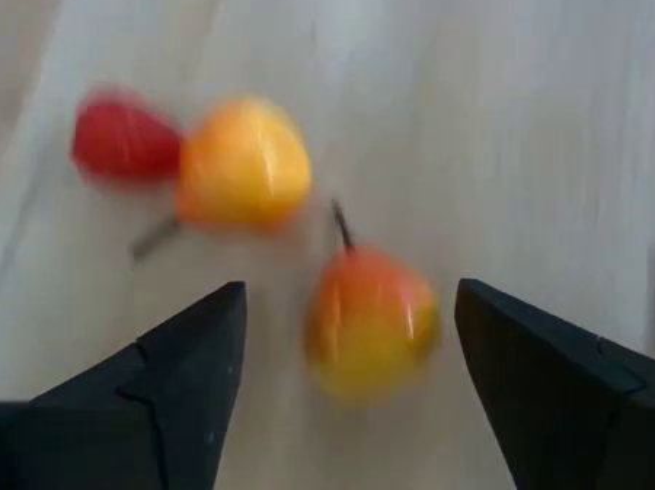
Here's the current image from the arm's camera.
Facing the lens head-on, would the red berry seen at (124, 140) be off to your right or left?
Right.
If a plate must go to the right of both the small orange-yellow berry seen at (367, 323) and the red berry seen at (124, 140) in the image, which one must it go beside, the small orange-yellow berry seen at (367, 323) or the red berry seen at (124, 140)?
The small orange-yellow berry.
